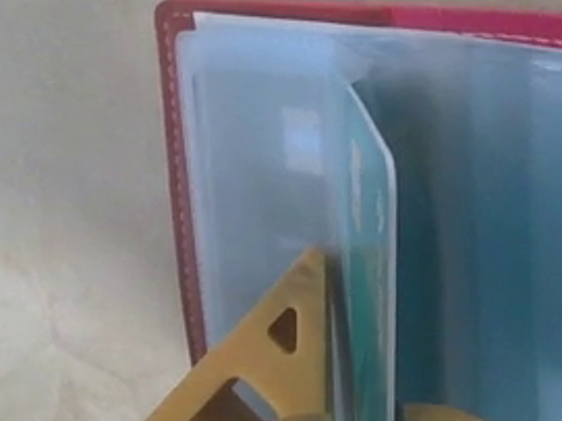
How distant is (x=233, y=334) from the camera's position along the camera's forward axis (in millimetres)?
118

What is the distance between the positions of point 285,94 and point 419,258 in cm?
3.4

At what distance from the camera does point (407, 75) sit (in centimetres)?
11.3

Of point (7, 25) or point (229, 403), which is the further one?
point (7, 25)

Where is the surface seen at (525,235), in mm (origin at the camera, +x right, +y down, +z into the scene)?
(32, 3, 104)

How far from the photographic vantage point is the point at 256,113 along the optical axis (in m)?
0.138

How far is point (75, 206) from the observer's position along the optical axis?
226mm

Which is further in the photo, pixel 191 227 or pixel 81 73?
pixel 81 73

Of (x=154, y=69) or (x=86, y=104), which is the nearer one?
(x=154, y=69)

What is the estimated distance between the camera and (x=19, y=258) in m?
0.269

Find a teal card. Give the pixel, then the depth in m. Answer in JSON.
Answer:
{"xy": [370, 198], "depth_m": 0.107}

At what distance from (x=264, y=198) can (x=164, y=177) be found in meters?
0.047

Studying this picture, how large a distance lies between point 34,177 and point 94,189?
37 millimetres

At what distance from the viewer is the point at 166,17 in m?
0.165

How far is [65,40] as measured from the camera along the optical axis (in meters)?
0.203

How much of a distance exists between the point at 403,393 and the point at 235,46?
6.3cm

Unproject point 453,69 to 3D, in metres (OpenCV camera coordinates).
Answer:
(0.023, -0.019, 0.107)

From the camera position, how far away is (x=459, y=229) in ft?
0.372
